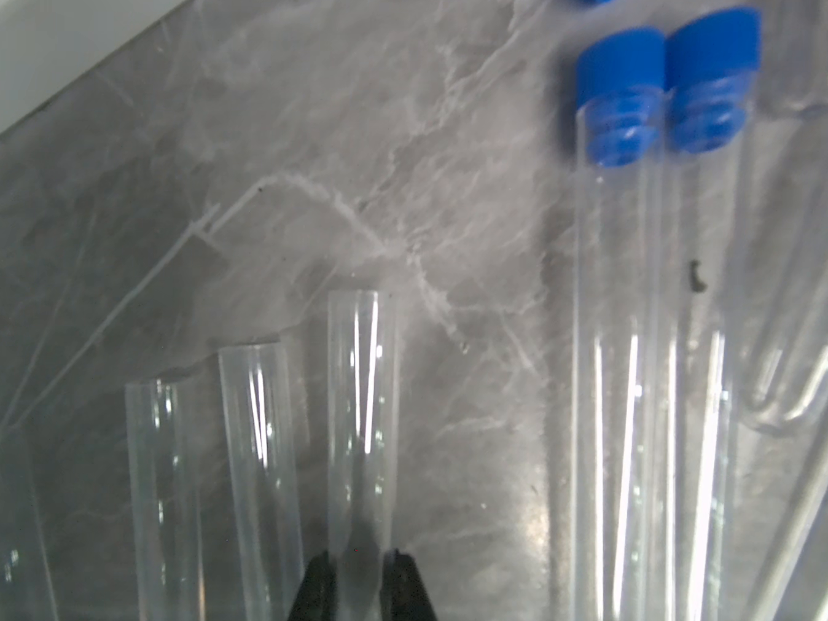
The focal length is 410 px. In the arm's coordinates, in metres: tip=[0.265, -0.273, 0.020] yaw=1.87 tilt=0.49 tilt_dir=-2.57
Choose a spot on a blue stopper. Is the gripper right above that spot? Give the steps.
Blue stopper: at (714, 50)
Spot straight below the gripper: (376, 559)
Gap right in the picture ≈ 0.067 m
Gap up in the picture ≈ 0.101 m
Picture right, in the arm's axes = (cos(yaw), sin(yaw)) = (cos(1.87), sin(1.87)) = (-0.295, 0.956)
Picture up, in the arm's axes = (-sin(yaw), cos(yaw)) = (-0.956, -0.295)
Move = gap right * picture right + gap up * picture up = 0.067 * (-0.295, 0.956) + 0.101 * (-0.956, -0.295) = (-0.116, 0.034) m
Target = tip + move = (0.265, -0.273) + (-0.116, 0.034) = (0.149, -0.239) m
Length of the move = sqrt((-0.116)^2 + 0.034^2) = 0.121 m
Lined up (within 0.02 m)? 0.121 >= 0.02, so no
